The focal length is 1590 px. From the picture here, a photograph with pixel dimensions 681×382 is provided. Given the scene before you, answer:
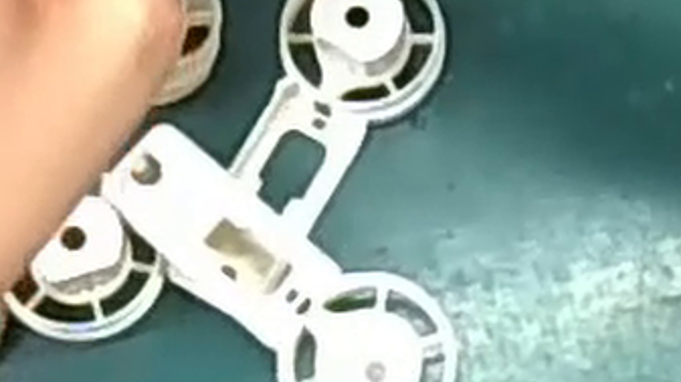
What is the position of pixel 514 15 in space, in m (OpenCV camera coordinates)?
(0.044, -0.045, 0.402)

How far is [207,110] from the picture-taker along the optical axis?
395 millimetres

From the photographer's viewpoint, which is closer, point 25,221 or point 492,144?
point 25,221

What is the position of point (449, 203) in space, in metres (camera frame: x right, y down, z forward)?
(0.027, 0.003, 0.394)

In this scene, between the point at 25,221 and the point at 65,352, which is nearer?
the point at 25,221

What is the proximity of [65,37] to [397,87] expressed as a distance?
174 millimetres

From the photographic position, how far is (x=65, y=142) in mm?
226

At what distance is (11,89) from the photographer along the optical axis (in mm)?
219

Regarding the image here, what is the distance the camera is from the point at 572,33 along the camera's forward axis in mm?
399

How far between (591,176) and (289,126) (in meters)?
0.075

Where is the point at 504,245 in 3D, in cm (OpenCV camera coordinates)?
(4.0, 1.3, 39.0)

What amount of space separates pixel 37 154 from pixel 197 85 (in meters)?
0.171

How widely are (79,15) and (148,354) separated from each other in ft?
0.589

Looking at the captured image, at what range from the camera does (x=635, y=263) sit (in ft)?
1.269

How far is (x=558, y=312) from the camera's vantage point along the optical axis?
1.268ft

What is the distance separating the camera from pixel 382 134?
39.9 centimetres

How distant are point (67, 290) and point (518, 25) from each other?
0.128 metres

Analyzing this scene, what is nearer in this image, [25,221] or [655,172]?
[25,221]

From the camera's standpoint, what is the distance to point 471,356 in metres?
0.386

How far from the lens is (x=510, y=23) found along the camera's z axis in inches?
15.82

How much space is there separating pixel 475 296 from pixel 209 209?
0.068 metres
